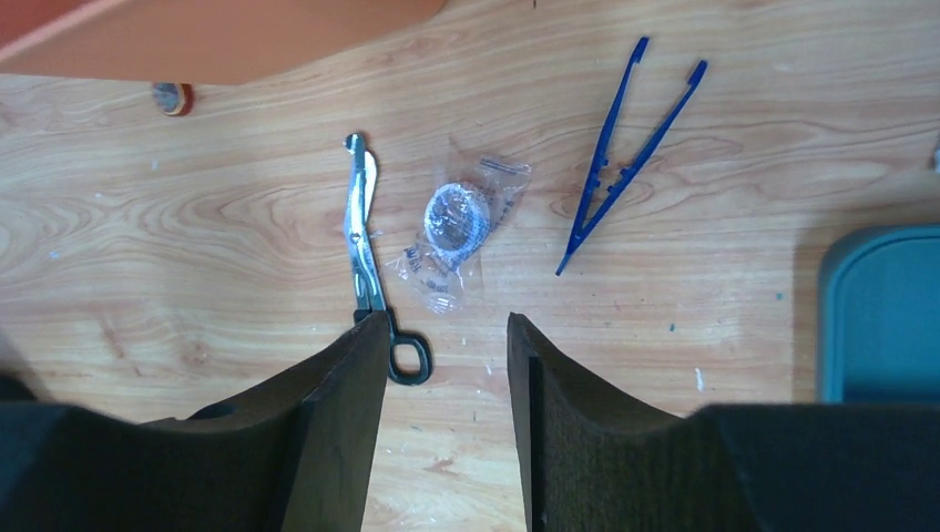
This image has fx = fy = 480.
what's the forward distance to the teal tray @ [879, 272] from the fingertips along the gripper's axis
Approx. 3.7 centimetres.
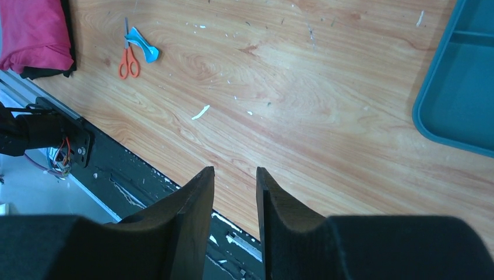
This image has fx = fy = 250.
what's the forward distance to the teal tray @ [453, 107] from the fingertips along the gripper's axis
Approx. 6.7 centimetres.
